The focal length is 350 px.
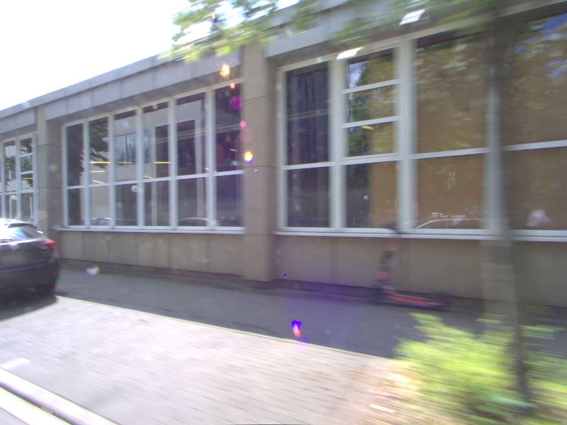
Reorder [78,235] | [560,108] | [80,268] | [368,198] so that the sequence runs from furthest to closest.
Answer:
[78,235] → [80,268] → [368,198] → [560,108]

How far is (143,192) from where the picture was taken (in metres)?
8.81

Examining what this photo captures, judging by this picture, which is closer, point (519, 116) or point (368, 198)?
point (519, 116)

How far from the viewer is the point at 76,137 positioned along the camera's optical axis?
11.1 meters

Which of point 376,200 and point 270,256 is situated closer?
point 376,200

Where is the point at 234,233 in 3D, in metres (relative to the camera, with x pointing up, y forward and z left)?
(-0.42, 7.13, 1.02)

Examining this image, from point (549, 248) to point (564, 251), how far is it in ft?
0.52

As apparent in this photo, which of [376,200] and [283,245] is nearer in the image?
[376,200]

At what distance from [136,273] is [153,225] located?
1214mm

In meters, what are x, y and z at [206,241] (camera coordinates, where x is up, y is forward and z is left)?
(-0.62, 7.58, 1.70)

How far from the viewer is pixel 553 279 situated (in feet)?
15.5

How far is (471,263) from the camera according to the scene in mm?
5149

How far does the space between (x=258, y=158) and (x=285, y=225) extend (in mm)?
1349

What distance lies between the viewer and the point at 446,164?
218 inches

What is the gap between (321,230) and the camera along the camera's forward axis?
21.2 feet

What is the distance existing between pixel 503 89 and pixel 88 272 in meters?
9.30

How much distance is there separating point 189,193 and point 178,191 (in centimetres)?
35

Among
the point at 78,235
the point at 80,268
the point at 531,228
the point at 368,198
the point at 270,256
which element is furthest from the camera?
the point at 78,235

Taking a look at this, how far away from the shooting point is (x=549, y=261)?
4752 mm

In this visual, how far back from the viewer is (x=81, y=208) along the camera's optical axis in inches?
421

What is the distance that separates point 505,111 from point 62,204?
1160 centimetres

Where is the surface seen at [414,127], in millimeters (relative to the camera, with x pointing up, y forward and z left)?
(1306, 5685, -2088)

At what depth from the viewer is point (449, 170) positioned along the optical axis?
218 inches
